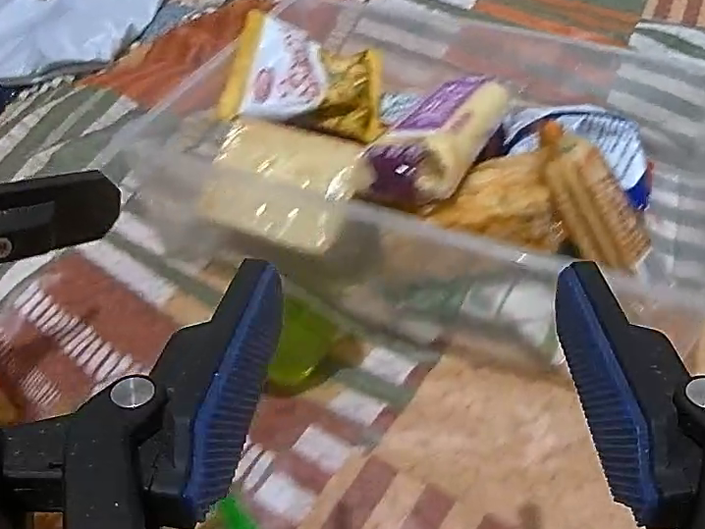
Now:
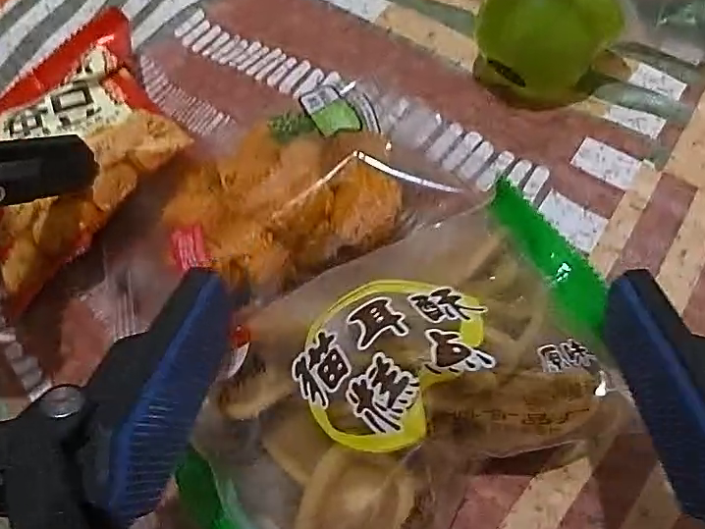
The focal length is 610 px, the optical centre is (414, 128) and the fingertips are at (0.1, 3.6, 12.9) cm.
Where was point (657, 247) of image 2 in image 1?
[353, 523]
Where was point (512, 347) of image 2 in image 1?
out of view
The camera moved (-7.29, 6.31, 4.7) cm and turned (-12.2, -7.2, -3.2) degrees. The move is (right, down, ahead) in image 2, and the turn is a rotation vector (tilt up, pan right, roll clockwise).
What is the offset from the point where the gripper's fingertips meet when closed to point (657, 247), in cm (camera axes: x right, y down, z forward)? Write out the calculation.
In image 1: (353, 523)
Lens distortion: too large to triangulate
Estimated depth ≈ 16.3 cm
Right of the camera ≈ 7.0 cm
Down from the camera ≈ 3.4 cm
From the fingertips = (right, down, depth) − fingertips = (7.0, 3.4, 16.3) − (0.1, 3.6, 12.9) = (6.9, -0.2, 3.4) cm
Between the fingers? no
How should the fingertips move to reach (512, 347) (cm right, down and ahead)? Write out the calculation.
In image 1: out of view, so can't triangulate
Estimated depth ≈ 11.6 cm
Right of the camera ≈ 2.0 cm
Down from the camera ≈ 4.4 cm
From the fingertips = (right, down, depth) − fingertips = (2.0, 4.4, 11.6) − (0.1, 3.6, 12.9) = (1.9, 0.8, -1.3) cm
Between the fingers? yes
